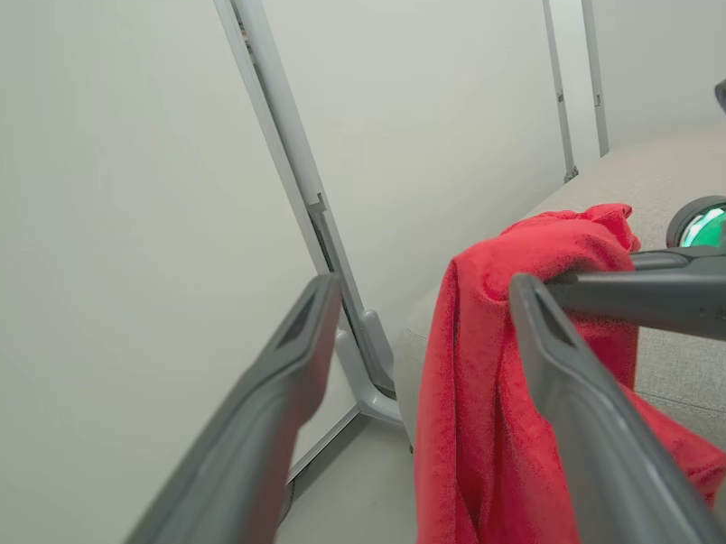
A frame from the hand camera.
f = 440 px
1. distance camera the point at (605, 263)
15.1 cm
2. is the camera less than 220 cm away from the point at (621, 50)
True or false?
True
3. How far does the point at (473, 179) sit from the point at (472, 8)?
43.0 cm
